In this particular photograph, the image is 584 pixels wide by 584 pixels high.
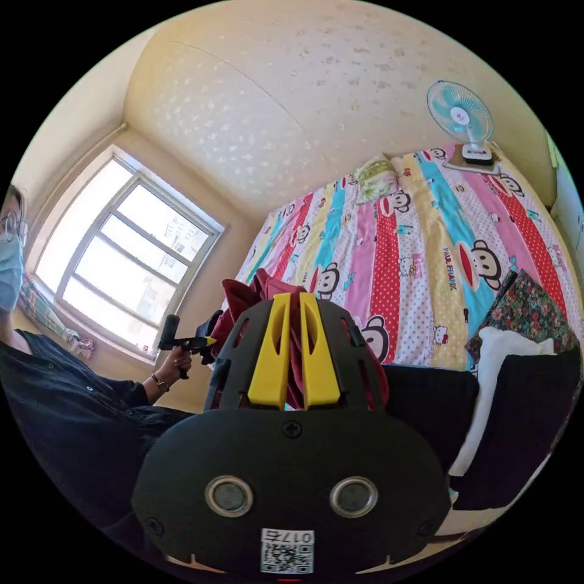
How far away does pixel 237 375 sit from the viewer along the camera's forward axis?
6.7cm

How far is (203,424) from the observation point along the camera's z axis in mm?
43

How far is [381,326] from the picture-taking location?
0.50 metres

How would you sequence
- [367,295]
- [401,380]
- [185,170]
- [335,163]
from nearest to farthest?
[401,380] < [367,295] < [335,163] < [185,170]

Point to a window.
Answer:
(121, 255)

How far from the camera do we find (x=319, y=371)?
0.226 feet

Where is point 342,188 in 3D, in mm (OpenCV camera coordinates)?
(384, -781, 1051)

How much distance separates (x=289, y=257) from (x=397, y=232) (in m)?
0.65

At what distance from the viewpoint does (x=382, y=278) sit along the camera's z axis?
1.860ft

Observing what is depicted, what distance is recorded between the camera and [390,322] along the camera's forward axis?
1.576 feet

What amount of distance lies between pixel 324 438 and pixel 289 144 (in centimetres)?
159.0

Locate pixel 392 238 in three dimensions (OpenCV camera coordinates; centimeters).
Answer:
(42.5, -24.3, 60.6)

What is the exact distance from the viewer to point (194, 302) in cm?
159.7

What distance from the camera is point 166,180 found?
1370 mm

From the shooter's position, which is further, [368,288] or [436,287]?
[368,288]

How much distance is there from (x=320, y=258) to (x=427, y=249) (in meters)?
0.51

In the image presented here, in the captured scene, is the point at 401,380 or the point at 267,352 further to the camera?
the point at 401,380

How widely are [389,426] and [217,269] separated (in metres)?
1.91
